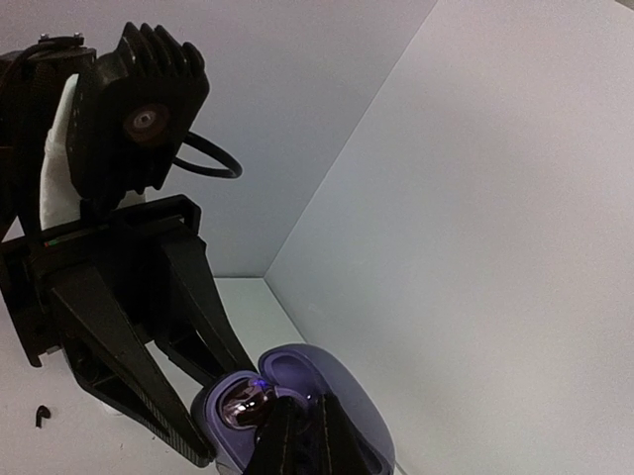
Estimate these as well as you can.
The straight-line distance between point (264, 389) and the silvery bud located at (241, 408) is one centimetre.
In this image, the depth of point (264, 389) is roughly ten centimetres.
The camera depth at the silvery bud located at (241, 408) is nine centimetres.
The depth of point (378, 257) is sixty-three centimetres.
Relative to the camera, point (461, 63) sits at a depth of fifty-two centimetres.
For point (596, 228) versus point (335, 14), closer to the camera is point (596, 228).
From the camera's viewpoint, the closer of point (268, 159) and point (461, 188) is point (461, 188).
